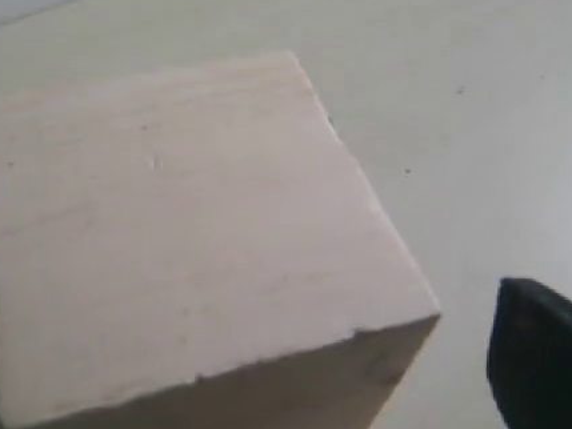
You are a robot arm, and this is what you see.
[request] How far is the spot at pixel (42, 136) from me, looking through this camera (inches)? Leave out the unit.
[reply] 5.3
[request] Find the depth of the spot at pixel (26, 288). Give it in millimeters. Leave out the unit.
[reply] 112
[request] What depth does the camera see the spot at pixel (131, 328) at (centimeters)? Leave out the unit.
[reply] 11.1
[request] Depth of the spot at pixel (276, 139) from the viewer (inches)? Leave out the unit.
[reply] 5.7
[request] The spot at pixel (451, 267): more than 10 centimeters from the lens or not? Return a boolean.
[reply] True
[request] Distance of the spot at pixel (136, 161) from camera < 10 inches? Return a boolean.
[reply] True
